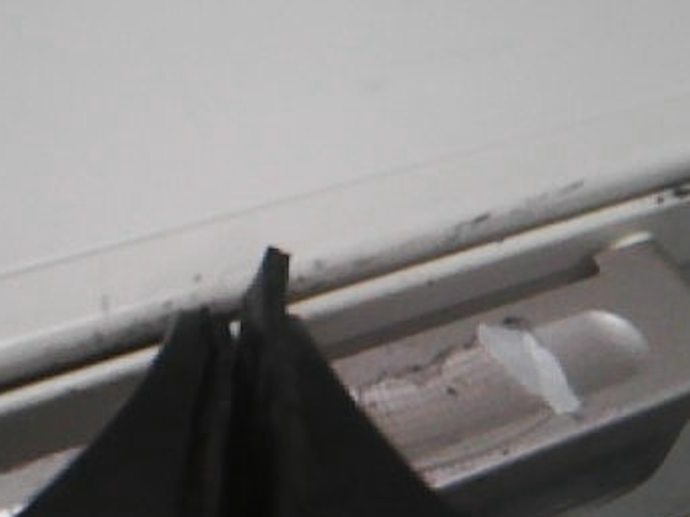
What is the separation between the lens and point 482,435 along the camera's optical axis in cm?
13.9

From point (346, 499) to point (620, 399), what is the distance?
0.076 metres

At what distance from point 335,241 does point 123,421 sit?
53mm

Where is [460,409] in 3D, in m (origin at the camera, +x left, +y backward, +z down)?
(-0.016, -0.142, 0.021)

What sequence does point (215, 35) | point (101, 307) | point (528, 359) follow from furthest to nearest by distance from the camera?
point (215, 35) → point (528, 359) → point (101, 307)

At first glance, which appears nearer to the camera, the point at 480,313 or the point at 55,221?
the point at 55,221

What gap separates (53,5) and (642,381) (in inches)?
4.65

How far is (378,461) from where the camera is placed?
0.087 metres

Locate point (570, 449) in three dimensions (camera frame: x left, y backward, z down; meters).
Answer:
(-0.031, -0.143, 0.026)

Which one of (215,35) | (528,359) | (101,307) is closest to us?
(101,307)

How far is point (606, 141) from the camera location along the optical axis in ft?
0.526

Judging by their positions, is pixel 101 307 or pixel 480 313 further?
pixel 480 313

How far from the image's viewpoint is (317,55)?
17.0 centimetres

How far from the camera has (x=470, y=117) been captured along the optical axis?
0.161 meters

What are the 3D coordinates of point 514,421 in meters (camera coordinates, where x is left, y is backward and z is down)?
(-0.023, -0.141, 0.022)

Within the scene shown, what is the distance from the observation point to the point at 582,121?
16.4 centimetres

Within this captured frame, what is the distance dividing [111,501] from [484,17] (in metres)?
0.134

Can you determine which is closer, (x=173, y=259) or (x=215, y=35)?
(x=173, y=259)

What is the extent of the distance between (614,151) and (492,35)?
1.39 inches

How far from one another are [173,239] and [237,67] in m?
0.044

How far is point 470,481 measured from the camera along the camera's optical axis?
13.5cm

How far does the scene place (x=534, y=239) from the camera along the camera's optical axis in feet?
0.504

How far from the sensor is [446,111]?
162 mm
